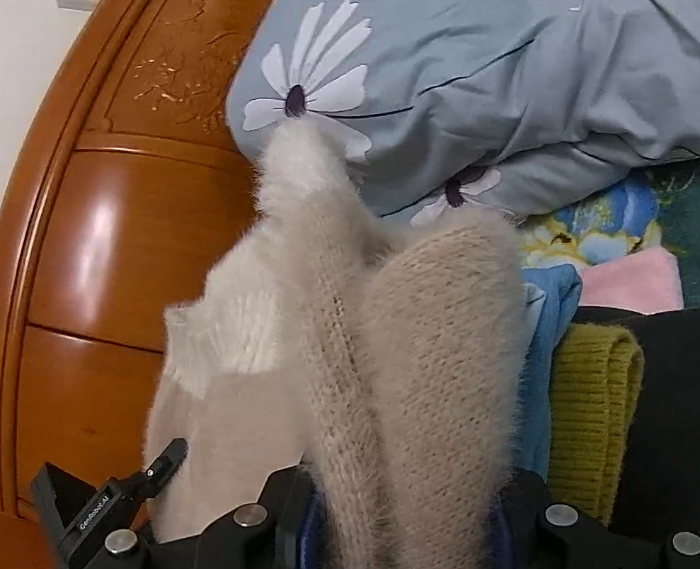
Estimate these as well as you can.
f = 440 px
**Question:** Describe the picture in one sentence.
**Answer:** A black gripper is at a fuzzy beige and white knit garment on a bed, with other folded clothes, flower-print grey-blue bedding and a carved wooden headboard around it.

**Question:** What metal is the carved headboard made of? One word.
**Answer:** Wood

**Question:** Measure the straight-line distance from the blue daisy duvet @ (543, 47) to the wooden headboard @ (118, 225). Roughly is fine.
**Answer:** 56 centimetres.

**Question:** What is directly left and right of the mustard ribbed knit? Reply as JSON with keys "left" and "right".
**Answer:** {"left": "blue cloth", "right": "black cloth"}

